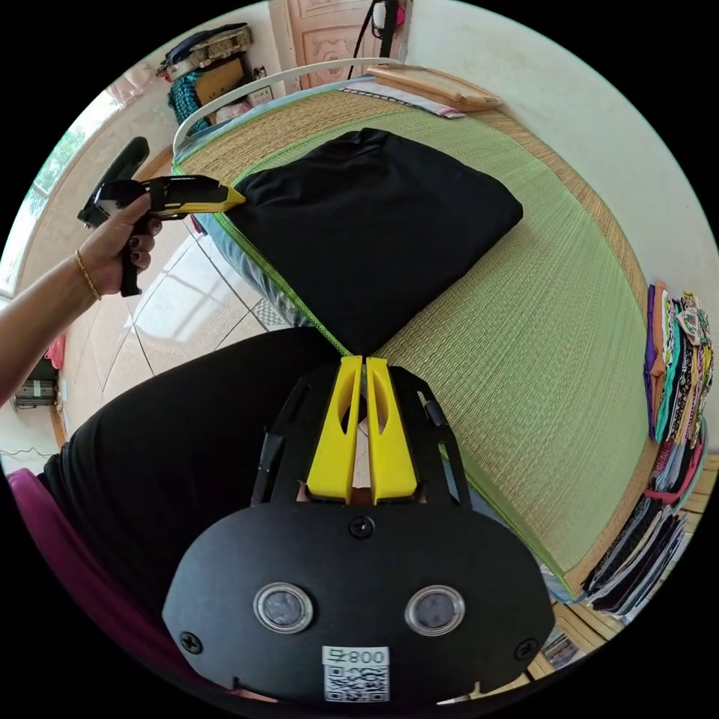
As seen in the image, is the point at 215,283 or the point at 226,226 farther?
the point at 215,283

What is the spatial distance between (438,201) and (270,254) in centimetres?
27.3

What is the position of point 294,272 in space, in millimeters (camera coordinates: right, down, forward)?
(-85, -112, 235)

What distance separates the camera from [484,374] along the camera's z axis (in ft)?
0.839

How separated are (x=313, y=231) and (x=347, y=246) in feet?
0.164

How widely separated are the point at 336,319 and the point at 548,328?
0.351 meters

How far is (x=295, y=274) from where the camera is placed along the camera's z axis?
235 millimetres

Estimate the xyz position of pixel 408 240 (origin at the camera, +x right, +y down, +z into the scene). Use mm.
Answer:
(62, -171, 255)

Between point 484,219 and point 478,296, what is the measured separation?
15.0 cm

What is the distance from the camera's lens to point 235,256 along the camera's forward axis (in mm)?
278

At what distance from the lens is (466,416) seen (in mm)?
245

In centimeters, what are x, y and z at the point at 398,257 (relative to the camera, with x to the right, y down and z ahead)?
(4.5, -13.9, 24.9)

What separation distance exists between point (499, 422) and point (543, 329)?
18.0cm

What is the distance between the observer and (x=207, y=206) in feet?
0.648

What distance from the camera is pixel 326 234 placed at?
0.239 meters

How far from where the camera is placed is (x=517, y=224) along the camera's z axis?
288mm

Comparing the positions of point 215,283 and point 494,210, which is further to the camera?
point 215,283

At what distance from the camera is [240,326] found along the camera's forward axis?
90.9cm

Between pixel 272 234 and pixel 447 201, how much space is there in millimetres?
278

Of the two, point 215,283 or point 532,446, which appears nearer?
point 532,446

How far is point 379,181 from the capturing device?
0.265 m
